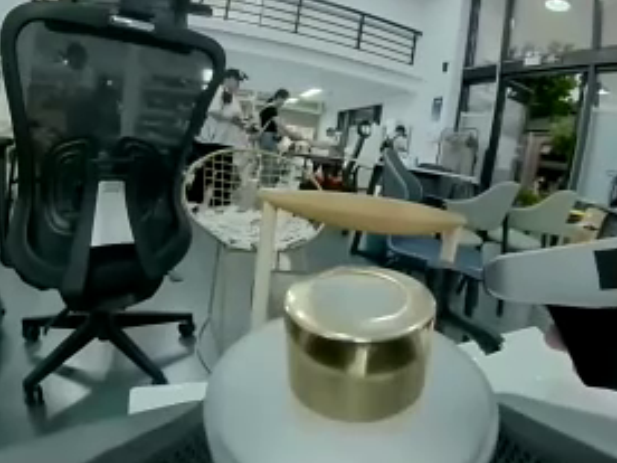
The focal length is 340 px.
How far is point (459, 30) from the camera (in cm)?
548.4
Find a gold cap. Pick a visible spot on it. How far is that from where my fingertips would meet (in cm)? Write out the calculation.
Where the fingertips would meet: pixel (373, 392), depth ≈ 11.0 cm
Gold cap: pixel (361, 325), depth ≈ 5.4 cm
Ahead = object depth - fingertip depth = 5.4 - 11.0 = -5.6 cm
Right of the fingertips ≈ -0.6 cm
Down from the fingertips ≈ -3.9 cm
Straight-line distance = √(ahead² + right² + down²) = √((-5.6)² + (-0.6)² + (-3.9)²) = 6.9 cm
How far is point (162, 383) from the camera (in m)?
0.864
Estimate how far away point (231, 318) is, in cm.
141.1
